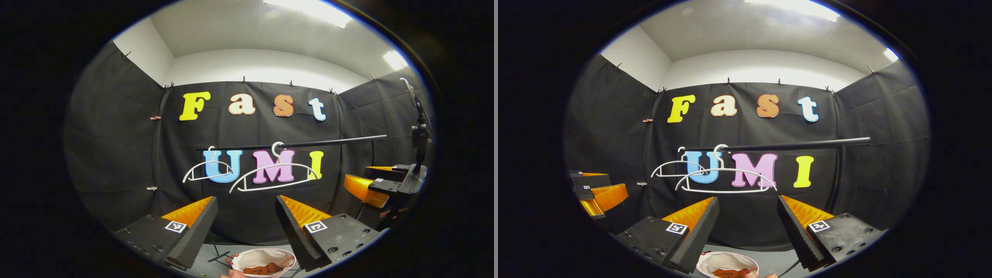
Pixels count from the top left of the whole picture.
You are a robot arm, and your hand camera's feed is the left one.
Prompt: What is the depth separation between the spot at pixel (268, 101) and the spot at pixel (183, 63), the farther of the two? Give it in centimetres. Just the number.
Response: 44.3

Prompt: What is the depth separation between the spot at pixel (309, 152) and the spot at pixel (298, 87), the farther of the two? Give it in centimetres. Just the number.
Response: 18.5

Prompt: What is the depth separation between the spot at pixel (332, 118) and the spot at pixel (322, 82), the farther of the two? Give it in centimetres. Just the number.
Response: 30.2

